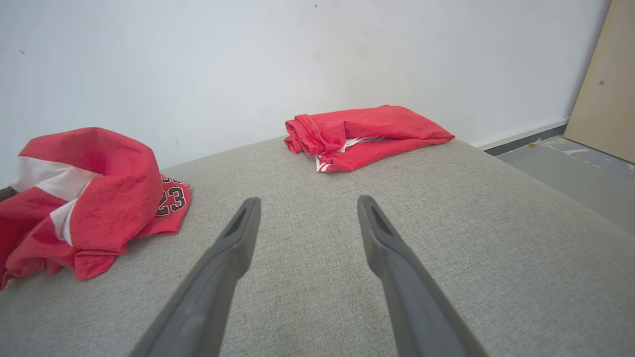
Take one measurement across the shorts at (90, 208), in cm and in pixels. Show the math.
Real size ≈ 13.9 cm
Opposite edges: (81, 128), (99, 274)
Size in the image = √((99 - 81)² + (274 - 128)²) = 147 px
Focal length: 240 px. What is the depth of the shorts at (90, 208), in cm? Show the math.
Distance from the camera = focal length · real size / size in the image = 240 · 13.9 / 147 = 22.7 cm
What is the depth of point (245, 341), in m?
0.165
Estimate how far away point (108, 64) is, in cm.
46.7
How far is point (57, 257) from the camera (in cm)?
20.8
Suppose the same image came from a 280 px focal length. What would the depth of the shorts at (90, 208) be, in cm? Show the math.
Distance from the camera = focal length · real size / size in the image = 280 · 13.9 / 147 = 26.5 cm
